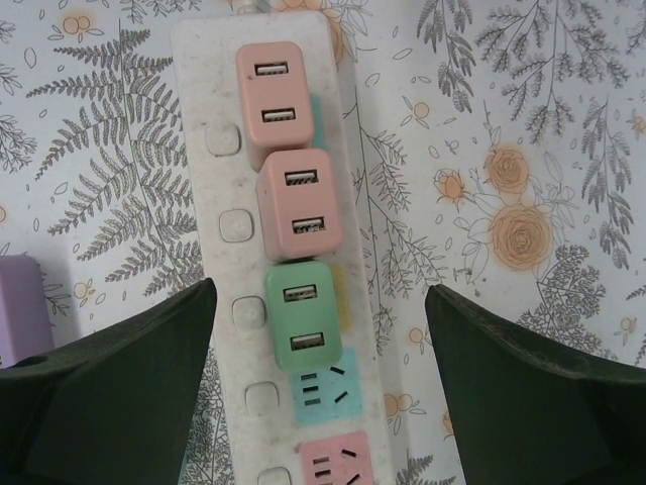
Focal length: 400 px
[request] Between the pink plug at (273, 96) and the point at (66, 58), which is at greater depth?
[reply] I think the point at (66, 58).
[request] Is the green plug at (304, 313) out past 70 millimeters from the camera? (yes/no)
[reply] yes
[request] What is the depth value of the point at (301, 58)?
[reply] Close to 150 millimeters.
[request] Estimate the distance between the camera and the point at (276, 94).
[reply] I'd say 148 millimeters.
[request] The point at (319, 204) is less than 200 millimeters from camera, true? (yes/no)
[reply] yes
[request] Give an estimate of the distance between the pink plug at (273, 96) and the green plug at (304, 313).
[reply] Roughly 81 millimeters.
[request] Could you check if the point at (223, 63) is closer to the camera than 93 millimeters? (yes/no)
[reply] no
